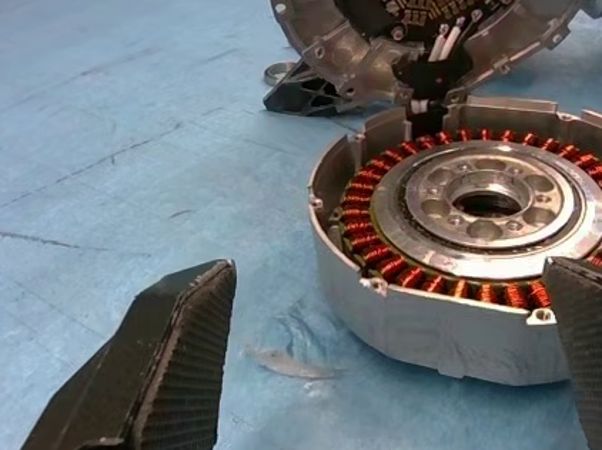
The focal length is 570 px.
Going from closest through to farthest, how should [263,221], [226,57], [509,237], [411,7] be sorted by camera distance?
[509,237]
[411,7]
[263,221]
[226,57]

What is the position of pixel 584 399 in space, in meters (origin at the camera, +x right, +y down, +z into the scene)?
(0.048, 0.030, 0.091)

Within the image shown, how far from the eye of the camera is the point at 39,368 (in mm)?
144

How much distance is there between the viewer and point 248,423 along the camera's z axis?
0.126 meters

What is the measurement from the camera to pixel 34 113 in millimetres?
257

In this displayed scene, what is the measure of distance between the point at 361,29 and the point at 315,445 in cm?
11.2

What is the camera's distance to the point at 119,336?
0.078m

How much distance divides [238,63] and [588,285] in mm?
227

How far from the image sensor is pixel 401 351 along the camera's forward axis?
0.412ft

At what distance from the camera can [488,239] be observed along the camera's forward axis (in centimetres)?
13.2

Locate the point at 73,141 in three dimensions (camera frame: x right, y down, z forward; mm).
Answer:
(-92, -34, 233)

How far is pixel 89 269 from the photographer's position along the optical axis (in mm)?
171

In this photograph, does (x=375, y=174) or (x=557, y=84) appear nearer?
(x=375, y=174)

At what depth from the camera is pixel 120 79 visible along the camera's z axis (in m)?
0.278

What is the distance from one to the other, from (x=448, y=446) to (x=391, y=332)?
0.027 metres

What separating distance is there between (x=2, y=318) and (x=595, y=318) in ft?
0.490

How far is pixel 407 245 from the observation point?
0.444 ft

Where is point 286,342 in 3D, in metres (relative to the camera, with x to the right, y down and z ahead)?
(-0.004, 0.030, 0.143)

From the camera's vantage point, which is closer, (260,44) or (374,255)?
(374,255)

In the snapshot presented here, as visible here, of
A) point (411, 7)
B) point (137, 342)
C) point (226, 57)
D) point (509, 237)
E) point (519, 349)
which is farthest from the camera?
point (226, 57)

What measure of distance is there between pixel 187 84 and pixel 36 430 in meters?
0.221

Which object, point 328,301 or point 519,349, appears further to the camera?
point 328,301

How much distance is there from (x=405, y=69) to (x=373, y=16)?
0.059 feet
